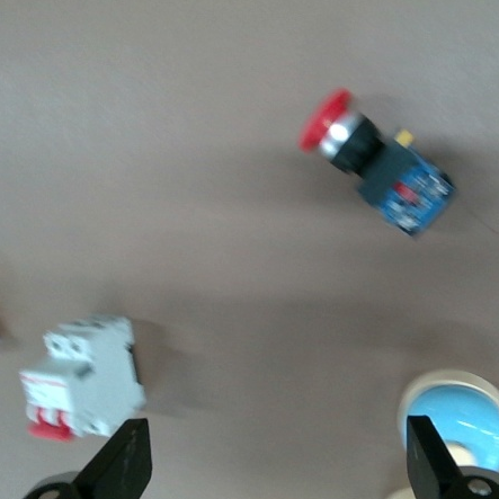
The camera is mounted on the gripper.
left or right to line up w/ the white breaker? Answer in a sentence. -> That's left.
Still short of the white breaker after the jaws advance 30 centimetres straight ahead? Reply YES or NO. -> NO
